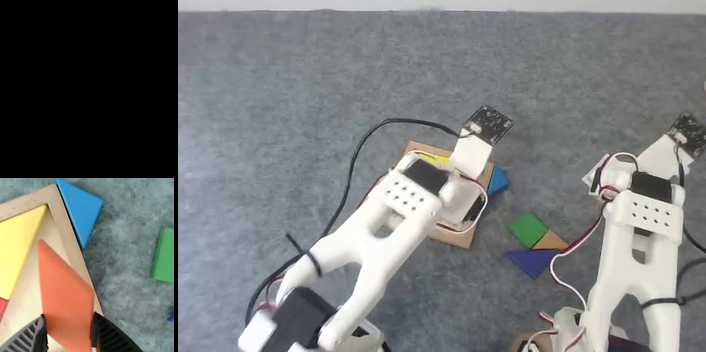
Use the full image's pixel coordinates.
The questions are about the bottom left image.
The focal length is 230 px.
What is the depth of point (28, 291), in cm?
16.3
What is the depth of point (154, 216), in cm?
15.2
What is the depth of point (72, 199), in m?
0.149
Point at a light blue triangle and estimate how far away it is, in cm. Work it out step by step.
Position in the image: (80, 206)
Edges: (68, 214), (102, 200)
Size in pixels = √((102 − 68)² + (214 − 200)²) = 37 px
True size ≈ 2.4 cm
Depth = focal length × true size ÷ size in pixels = 230 × 2.4 ÷ 37 = 14.9 cm
